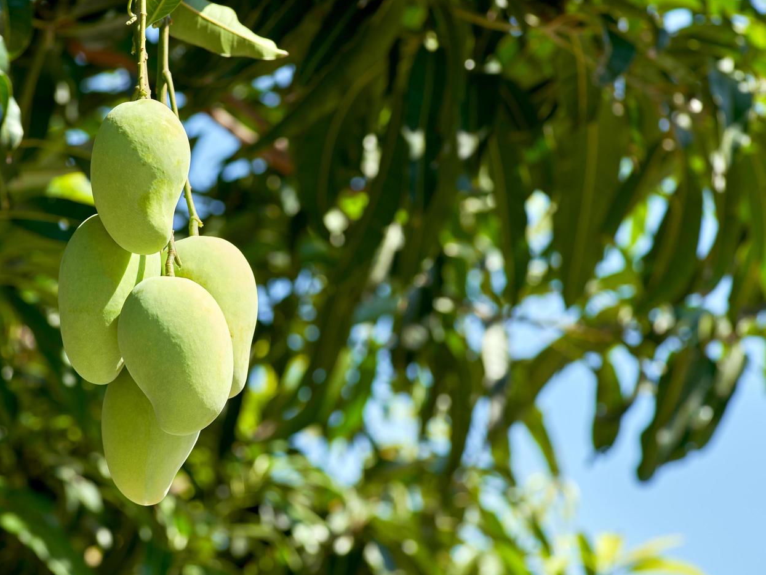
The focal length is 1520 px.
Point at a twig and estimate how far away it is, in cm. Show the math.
Pixel: (175, 107)
Endpoints: (163, 18), (196, 235)
Size in pixels = √((196 − 163)² + (235 − 18)²) = 219 px
True size ≈ 16.7 cm
Distance from the camera = focal length × true size / size in pixels = 1520 × 16.7 / 219 = 115.9 cm
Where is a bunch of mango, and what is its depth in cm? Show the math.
Pixel: (148, 305)
Endpoints: (138, 101), (165, 495)
Size in pixels = √((165 − 138)² + (495 − 101)²) = 395 px
True size ≈ 27.5 cm
Distance from the camera = focal length × true size / size in pixels = 1520 × 27.5 / 395 = 105.8 cm
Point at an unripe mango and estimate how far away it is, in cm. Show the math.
Pixel: (96, 298)
Endpoints: (90, 380), (98, 219)
Size in pixels = √((98 − 90)² + (380 − 219)²) = 161 px
True size ≈ 11.4 cm
Distance from the camera = focal length × true size / size in pixels = 1520 × 11.4 / 161 = 107.6 cm
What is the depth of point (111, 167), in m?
1.047
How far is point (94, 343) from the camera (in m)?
1.068
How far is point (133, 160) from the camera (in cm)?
104.5
